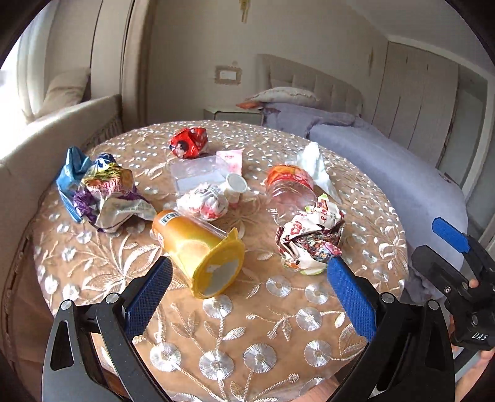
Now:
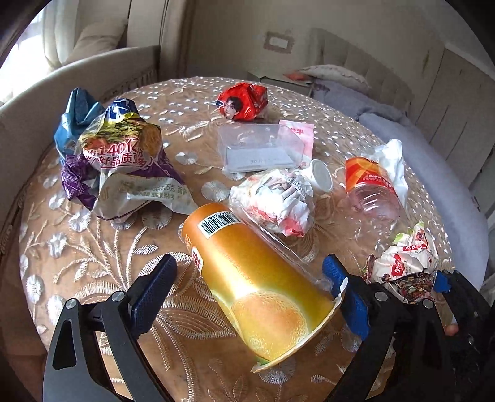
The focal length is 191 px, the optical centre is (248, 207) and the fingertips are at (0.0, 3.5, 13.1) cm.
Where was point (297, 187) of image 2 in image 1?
[211, 190]
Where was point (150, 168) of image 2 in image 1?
[128, 195]
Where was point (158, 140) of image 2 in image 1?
[131, 179]
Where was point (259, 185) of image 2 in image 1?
[190, 194]
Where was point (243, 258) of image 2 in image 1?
[182, 229]
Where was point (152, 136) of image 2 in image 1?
[127, 176]
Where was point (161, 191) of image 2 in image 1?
[136, 207]
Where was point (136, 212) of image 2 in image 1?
[122, 224]
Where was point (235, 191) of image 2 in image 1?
[179, 201]
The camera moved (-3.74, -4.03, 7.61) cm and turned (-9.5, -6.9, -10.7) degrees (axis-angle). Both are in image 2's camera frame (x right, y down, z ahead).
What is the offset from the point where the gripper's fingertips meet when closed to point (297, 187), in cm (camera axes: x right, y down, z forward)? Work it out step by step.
In image 1: (211, 190)
Lens distortion: small
Corrected for the turn = (211, 190) rotated by (9.5, 6.9, 10.7) degrees = (240, 153)
Parallax in x = 240 − 297 = -57 px
Pixels from centre = 240 − 248 = -8 px
Depth = (focal length × move right − pixels from centre × move ahead) ÷ parallax = (191 × (-3.74) − (-8) × 7.61) ÷ (-57) = (-714.34 − (-60.88)) ÷ (-57) = -653.46 ÷ (-57) = 11.5 cm
Right of the camera = (x − centre x) × depth ÷ focal length = (297 − 248) × 11.5 ÷ 191 = 3.0 cm
Down from the camera = (y − centre y) × depth ÷ focal length = (187 − 207) × 11.5 ÷ 191 = -1.2 cm
Offset = (right, down, depth) − fingertips = (3.0, -1.2, 11.5) − (0.0, 3.5, 13.1) = (3.0, -4.7, -1.6) cm
Between the fingers? no
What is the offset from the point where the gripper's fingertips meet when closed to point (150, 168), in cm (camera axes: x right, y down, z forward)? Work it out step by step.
In image 1: (128, 195)
Lens distortion: too large to triangulate
Depth ≈ 11.1 cm
Right of the camera ≈ -6.4 cm
Down from the camera ≈ -2.5 cm
Offset = (right, down, depth) − fingertips = (-6.4, -2.5, 11.1) − (0.0, 3.5, 13.1) = (-6.4, -6.0, -2.0) cm
Between the fingers? no
